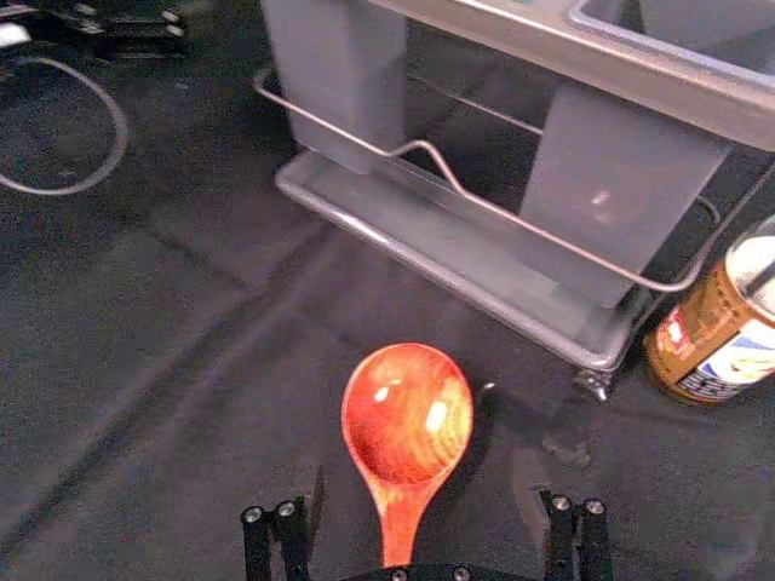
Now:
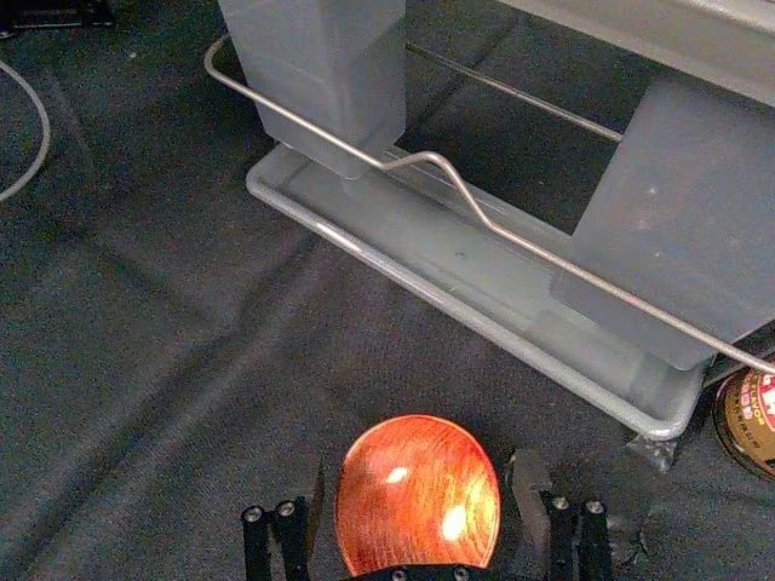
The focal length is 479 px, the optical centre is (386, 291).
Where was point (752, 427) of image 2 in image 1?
[664, 357]
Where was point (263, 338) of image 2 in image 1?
[287, 298]
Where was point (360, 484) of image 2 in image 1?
[364, 392]
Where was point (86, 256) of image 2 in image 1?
[145, 235]
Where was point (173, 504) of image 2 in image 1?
[212, 421]
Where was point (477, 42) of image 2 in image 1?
[465, 81]
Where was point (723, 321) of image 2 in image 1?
[625, 257]
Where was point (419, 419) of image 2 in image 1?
[411, 347]
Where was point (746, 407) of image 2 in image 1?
[660, 341]
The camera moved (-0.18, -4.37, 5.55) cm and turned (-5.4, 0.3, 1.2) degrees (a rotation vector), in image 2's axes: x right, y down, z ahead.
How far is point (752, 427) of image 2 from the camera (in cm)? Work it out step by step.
Match in image 1: (664, 357)
Lens distortion: small
With the camera's turn undone = (664, 357) rotated by (5.4, -0.3, -1.2) degrees = (659, 306)
Parallax in y = 306 - 427 = -121 px
Pixels from centre = 306 - 291 = 15 px
Depth = (focal length · move down - pixels from centre · move ahead) / parallax = (479 · (-4.37) - 15 · 5.55) / (-121) = (-2093.23 - 83.25) / (-121) = -2176.48 / (-121) = 18.0 cm
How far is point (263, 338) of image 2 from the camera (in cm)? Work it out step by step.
Match in image 1: (287, 298)
Lens distortion: small
With the camera's turn undone = (287, 298) rotated by (5.4, -0.3, -1.2) degrees = (284, 255)
Parallax in y = 255 - 338 = -83 px
Pixels from centre = 255 - 291 = -36 px
Depth = (focal length · move down - pixels from centre · move ahead) / parallax = (479 · (-4.37) - (-36) · 5.55) / (-83) = (-2093.23 - (-199.8)) / (-83) = -1893.43 / (-83) = 22.8 cm
